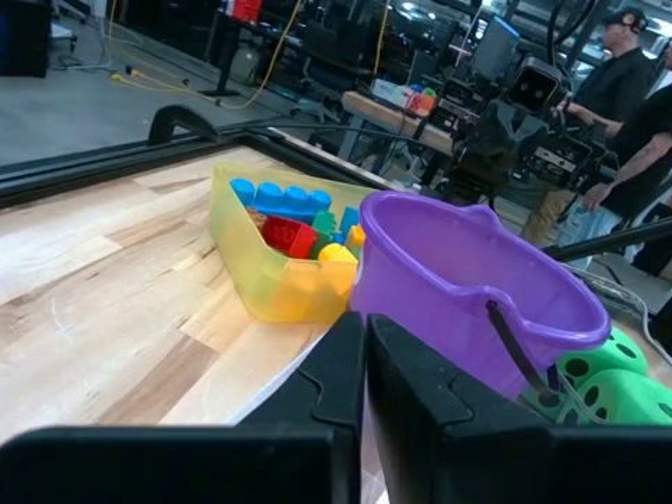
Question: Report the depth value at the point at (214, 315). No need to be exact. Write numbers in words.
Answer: thirty-five centimetres

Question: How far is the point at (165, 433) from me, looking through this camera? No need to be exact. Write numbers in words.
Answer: three centimetres

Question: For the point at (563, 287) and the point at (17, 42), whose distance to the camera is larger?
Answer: the point at (17, 42)

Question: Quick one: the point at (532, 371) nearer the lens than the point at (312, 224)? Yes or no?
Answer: yes

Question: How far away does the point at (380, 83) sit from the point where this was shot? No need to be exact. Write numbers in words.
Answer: two hundred twenty-six centimetres

